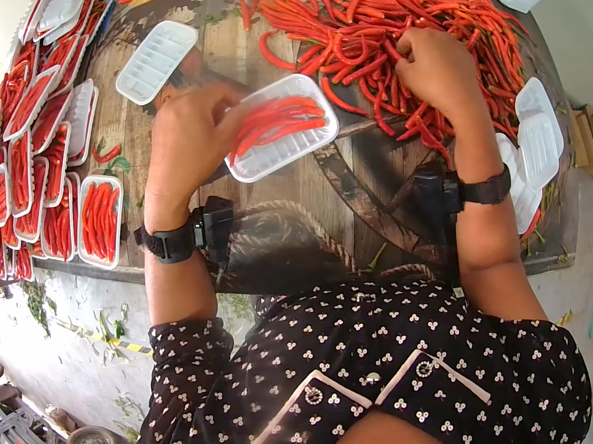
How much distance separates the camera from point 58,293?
1071mm

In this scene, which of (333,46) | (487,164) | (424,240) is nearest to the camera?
(487,164)

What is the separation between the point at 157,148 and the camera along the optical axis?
0.690 feet

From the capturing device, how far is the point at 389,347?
0.601ft

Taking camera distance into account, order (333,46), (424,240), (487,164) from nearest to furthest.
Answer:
1. (487,164)
2. (333,46)
3. (424,240)

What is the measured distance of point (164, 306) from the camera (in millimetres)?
261

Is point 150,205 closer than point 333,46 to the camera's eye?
Yes

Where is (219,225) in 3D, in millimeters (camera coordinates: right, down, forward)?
(-78, 4, 268)

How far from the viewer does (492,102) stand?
272 mm

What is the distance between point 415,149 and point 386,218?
94 mm

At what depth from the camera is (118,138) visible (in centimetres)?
31.9

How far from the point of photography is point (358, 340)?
196mm

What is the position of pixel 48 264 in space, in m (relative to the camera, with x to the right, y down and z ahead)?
(-0.487, 0.086, 0.355)

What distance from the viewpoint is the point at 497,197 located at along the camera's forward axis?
204mm

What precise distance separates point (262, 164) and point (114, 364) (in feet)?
5.071

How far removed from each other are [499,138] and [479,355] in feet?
0.958

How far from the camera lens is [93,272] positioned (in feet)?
1.113

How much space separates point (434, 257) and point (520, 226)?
0.497ft

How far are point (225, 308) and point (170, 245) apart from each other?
3.061 feet

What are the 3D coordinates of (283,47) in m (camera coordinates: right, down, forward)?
(-0.013, -0.230, 0.297)

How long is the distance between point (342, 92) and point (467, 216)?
0.205 meters
